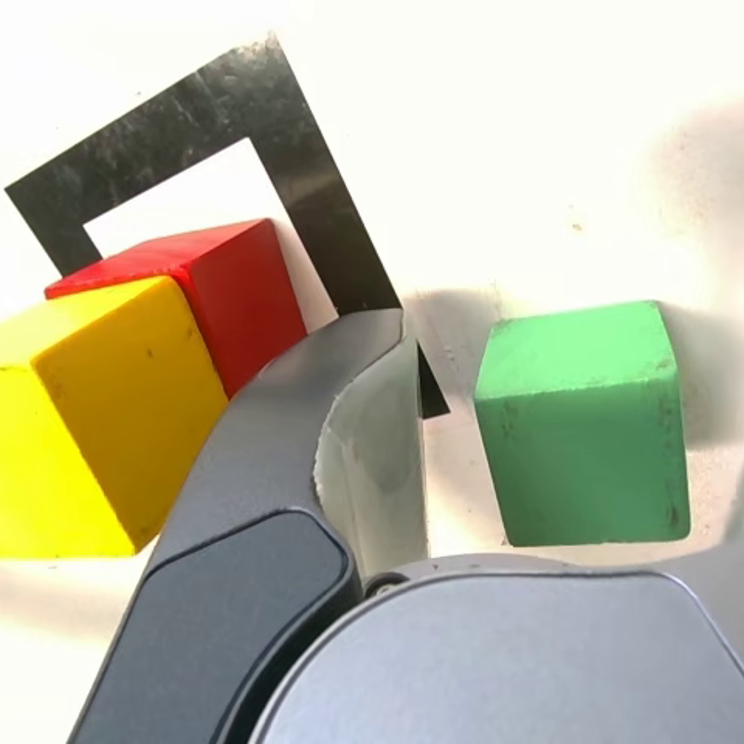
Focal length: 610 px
**Question:** Please, the length of the green cube at 580,420? Reply in plain English.
**Answer:** 2 inches, roughly.

**Question:** Compare the yellow cube at 58,409 with the red cube at 234,287: which one is closer to the camera? Reply in plain English.
**Answer:** Pretty sure it's the yellow cube.

**Question:** Can the hand, opened 3.6 inches, get around the green cube at 580,420? Yes or no?
**Answer:** yes

**Question:** Estimate how far the yellow cube at 58,409 lies from the red cube at 234,287 in the physical scene. Reply in plain English.
**Answer:** approx 2 inches

